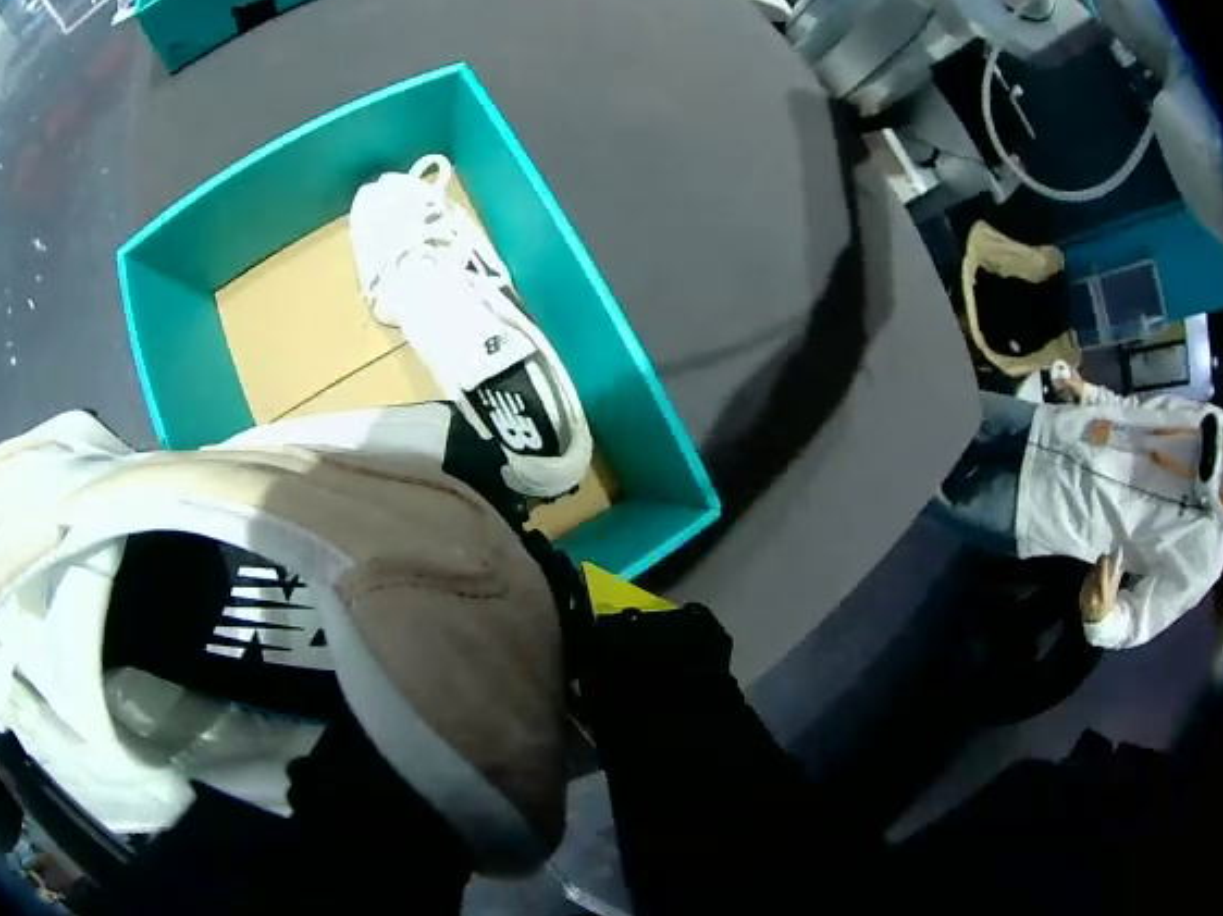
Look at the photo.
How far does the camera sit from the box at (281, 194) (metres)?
Roughly 0.291 metres from the viewpoint.

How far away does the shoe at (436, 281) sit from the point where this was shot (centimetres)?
It's roughly 29.5 centimetres from the lens.

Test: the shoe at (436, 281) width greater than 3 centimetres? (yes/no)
Yes

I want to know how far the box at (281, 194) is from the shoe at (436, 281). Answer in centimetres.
Just about 16.2 centimetres.

